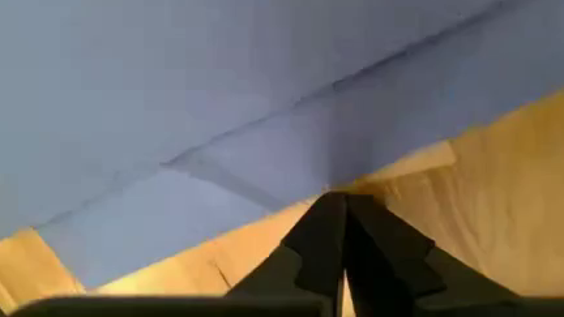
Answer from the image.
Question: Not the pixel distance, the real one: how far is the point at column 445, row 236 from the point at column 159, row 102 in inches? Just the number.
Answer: 2.9

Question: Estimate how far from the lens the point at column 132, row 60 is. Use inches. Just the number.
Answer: 3.9

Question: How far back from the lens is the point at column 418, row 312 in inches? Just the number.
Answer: 2.2

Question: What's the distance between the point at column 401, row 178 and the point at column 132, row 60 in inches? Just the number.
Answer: 2.6

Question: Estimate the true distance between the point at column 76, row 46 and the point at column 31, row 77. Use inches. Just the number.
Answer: 0.7

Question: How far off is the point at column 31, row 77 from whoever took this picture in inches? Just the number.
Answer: 4.3

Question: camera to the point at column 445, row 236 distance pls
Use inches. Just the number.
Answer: 3.8

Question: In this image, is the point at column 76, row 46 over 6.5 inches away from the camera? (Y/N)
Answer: N

